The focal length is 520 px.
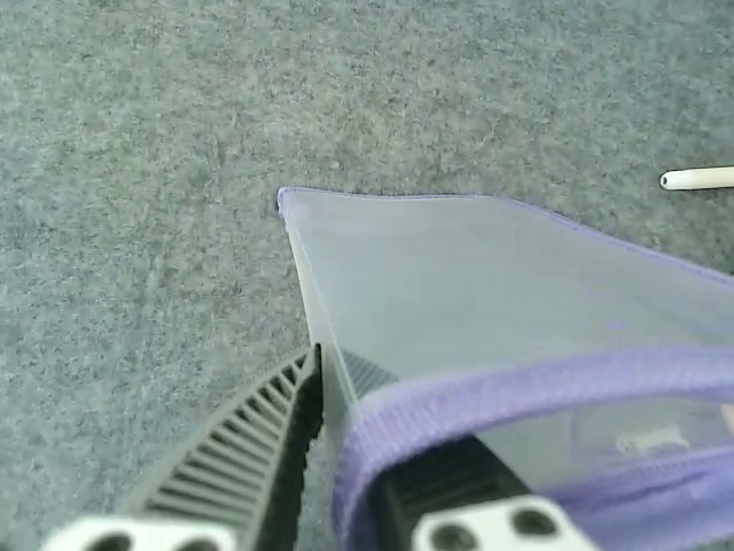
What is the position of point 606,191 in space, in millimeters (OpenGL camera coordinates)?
(143, 50, -309)

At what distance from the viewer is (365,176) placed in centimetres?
29.1

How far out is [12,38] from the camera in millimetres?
281

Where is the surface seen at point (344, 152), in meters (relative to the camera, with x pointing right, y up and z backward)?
(-0.012, 0.070, -0.293)

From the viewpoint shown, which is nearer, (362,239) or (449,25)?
(362,239)

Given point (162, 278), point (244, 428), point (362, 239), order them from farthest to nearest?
point (162, 278) → point (362, 239) → point (244, 428)

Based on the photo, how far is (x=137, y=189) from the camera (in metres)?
0.272

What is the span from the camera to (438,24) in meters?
0.322

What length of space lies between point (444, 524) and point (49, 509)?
231 millimetres

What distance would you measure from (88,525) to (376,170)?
0.803 ft

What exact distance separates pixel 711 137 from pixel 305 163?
25.7cm

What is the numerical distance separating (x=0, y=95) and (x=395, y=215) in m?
0.218

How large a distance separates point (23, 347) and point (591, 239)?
0.301 metres

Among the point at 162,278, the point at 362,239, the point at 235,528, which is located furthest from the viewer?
the point at 162,278

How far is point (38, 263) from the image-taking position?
256 millimetres

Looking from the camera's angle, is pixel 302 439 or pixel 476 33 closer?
pixel 302 439

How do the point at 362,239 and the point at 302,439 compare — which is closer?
the point at 302,439

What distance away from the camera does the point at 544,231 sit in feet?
0.918

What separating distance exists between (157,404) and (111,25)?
211 mm

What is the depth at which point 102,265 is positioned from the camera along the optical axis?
260mm

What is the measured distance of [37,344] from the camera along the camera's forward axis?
247 mm

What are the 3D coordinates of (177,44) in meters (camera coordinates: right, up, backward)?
(-0.107, 0.131, -0.295)

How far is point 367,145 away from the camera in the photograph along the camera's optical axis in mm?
296
